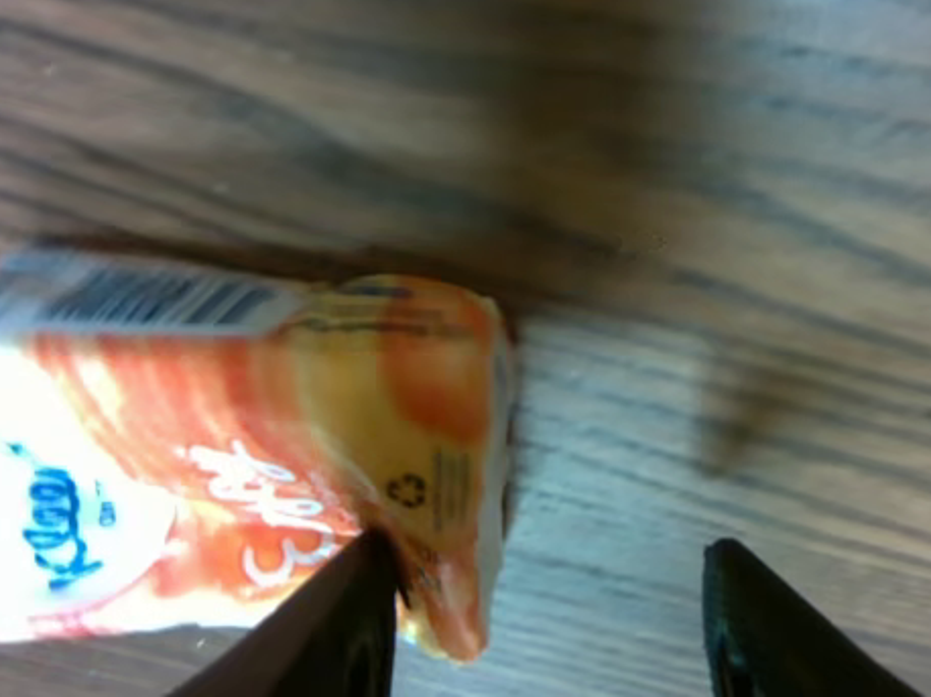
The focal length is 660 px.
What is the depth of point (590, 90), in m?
0.085
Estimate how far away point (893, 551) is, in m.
0.111
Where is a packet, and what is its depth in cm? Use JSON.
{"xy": [190, 415], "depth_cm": 8.5}
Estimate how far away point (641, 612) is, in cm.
12.1
